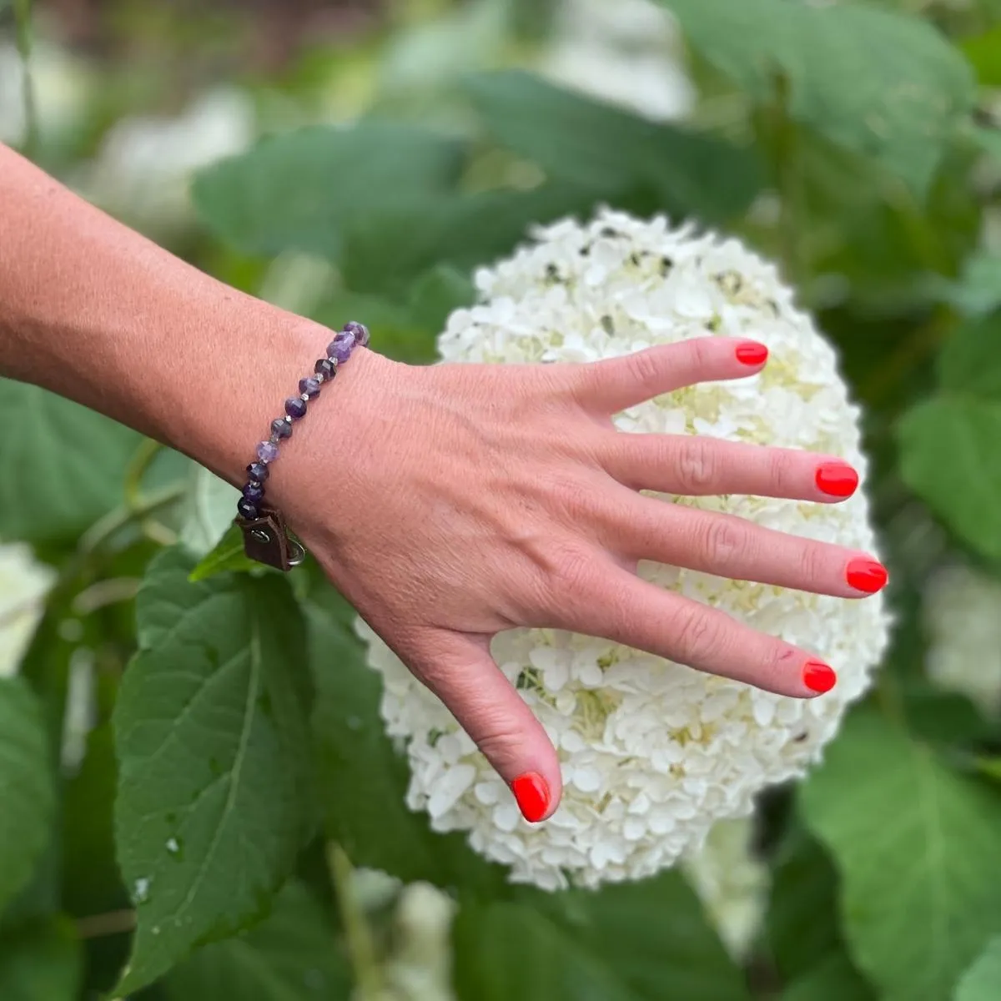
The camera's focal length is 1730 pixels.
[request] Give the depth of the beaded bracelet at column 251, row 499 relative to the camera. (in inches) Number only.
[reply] 18.3
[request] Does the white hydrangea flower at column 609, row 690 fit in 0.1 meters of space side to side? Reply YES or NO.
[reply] NO
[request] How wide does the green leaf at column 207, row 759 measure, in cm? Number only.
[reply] 5.8
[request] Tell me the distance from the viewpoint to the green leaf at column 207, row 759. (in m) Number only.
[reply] 0.531
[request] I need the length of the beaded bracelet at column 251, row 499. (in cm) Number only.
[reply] 6.9
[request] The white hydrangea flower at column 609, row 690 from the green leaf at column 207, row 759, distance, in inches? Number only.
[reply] 5.0
